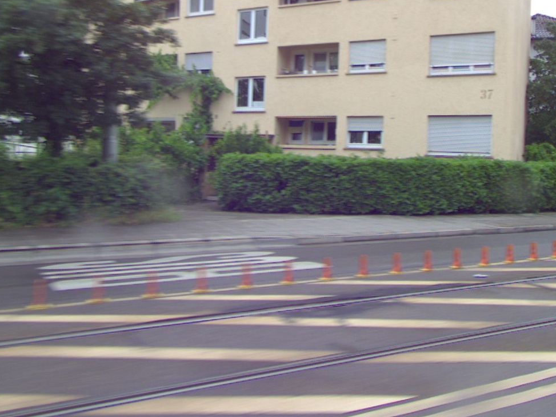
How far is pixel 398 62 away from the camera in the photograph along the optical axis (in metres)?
20.5

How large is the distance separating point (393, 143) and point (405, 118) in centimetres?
95

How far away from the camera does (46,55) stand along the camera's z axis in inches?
421

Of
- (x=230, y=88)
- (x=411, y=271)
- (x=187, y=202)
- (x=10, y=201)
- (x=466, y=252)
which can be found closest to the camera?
(x=411, y=271)

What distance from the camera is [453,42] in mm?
19726

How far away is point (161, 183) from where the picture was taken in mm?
13468

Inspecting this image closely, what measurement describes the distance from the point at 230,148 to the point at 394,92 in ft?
21.0

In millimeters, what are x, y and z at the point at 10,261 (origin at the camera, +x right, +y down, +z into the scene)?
(-4157, 791, 8643)

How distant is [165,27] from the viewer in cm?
1067

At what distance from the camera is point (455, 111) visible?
19.8m

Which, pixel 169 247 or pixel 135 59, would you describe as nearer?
pixel 169 247

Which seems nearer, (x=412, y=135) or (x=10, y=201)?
(x=10, y=201)

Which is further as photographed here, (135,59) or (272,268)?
(272,268)

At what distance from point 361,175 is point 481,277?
8.34m

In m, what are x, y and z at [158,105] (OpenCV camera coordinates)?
(-5.44, -4.50, 25.16)

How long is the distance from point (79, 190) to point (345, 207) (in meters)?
7.54

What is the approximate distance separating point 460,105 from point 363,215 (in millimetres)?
7311

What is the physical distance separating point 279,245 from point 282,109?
12.6 meters

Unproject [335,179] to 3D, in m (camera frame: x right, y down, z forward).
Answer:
(1.63, -0.81, 16.11)

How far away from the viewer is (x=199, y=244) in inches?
407

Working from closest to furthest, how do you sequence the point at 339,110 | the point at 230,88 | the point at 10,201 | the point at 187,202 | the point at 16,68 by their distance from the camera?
the point at 16,68 → the point at 10,201 → the point at 187,202 → the point at 339,110 → the point at 230,88

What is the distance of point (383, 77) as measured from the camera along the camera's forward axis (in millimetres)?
20742

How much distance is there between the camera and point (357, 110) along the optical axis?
2125 centimetres
